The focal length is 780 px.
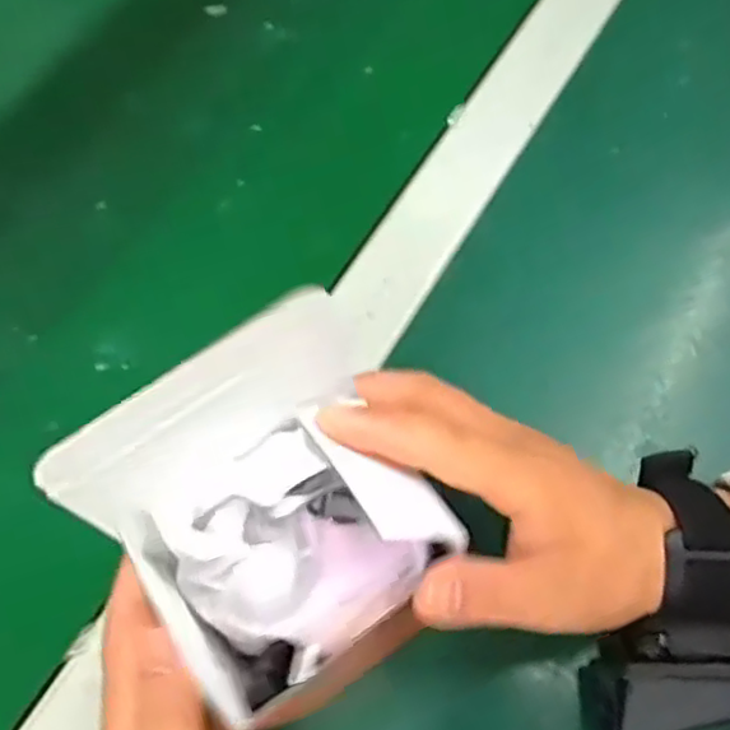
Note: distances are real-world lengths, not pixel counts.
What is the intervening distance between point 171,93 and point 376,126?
4.73 inches

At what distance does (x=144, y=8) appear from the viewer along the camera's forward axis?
496 millimetres

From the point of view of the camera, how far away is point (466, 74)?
455 millimetres

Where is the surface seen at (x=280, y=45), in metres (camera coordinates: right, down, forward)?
(-0.048, -0.192, 0.478)

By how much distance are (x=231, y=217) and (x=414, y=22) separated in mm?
174

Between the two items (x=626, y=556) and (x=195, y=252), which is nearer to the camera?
(x=626, y=556)

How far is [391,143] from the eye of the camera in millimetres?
440

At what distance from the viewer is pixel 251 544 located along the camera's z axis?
10.14 inches

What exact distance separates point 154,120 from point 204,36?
2.67 inches

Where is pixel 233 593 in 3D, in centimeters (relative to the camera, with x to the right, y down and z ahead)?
(-4.0, 7.1, 25.1)

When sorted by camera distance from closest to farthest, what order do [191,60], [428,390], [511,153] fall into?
[428,390] < [511,153] < [191,60]

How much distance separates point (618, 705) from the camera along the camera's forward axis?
0.892 feet

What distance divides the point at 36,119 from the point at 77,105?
0.023 m

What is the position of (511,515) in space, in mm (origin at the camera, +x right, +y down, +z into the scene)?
(49, 50, 255)

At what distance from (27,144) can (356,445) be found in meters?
0.318

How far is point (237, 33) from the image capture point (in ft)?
1.587

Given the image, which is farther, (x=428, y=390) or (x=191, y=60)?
(x=191, y=60)

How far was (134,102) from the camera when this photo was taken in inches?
18.21

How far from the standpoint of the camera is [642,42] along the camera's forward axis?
1.494 ft

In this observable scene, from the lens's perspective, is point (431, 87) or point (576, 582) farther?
point (431, 87)

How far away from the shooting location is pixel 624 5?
467 millimetres

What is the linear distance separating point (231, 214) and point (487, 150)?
0.144 m

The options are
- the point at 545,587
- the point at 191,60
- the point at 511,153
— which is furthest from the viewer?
the point at 191,60
